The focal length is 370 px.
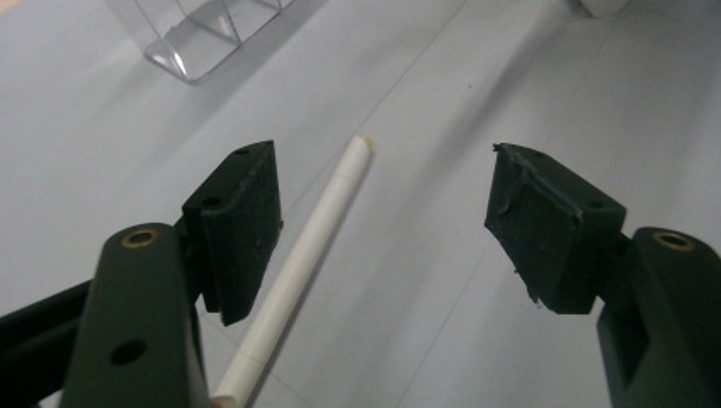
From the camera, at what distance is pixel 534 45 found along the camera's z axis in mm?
230

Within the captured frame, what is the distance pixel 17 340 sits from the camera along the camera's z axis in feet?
0.209

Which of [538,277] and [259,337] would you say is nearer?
[538,277]

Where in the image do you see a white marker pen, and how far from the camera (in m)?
(303,255), 0.170 m

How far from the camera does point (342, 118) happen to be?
0.214 meters

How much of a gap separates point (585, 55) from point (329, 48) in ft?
0.523

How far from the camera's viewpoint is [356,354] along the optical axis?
0.512ft

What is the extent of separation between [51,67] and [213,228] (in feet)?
0.890

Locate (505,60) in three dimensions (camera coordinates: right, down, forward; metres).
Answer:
(0.089, -0.088, 0.226)

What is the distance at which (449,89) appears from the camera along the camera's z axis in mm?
219

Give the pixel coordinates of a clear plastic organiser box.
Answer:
(204, 39)

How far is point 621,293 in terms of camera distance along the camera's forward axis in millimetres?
73

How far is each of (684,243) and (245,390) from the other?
0.484 feet

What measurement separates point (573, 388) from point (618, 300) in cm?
9.5

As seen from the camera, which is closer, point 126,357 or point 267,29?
point 126,357

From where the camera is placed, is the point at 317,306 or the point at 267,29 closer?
the point at 317,306

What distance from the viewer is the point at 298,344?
159mm

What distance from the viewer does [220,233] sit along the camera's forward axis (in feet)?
0.255

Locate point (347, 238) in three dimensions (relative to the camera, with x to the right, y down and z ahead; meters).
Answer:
(-0.006, 0.017, 0.180)
